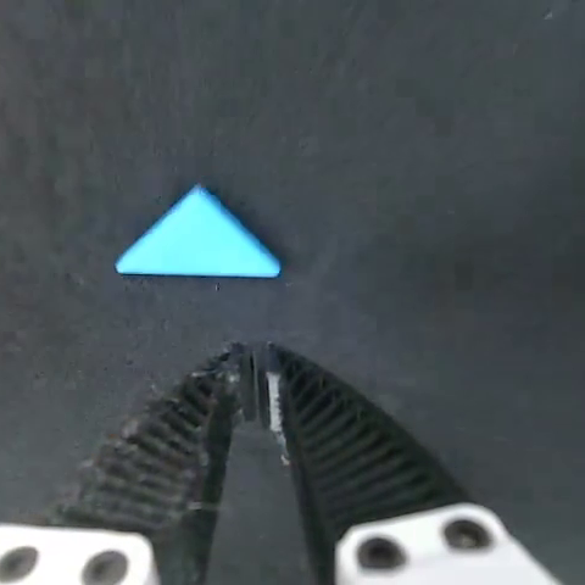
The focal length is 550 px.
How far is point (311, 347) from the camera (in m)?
0.19
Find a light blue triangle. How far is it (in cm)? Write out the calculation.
Location: (200, 238)
Endpoints: (197, 275), (200, 185)
Span in the image = √((200 - 197)² + (275 - 185)²) = 90 px
Physical span ≈ 2.7 cm
Depth = focal length × physical span / span in the image = 550 × 2.7 / 90 = 16.5 cm
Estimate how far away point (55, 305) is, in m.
0.18
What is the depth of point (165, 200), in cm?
16.7
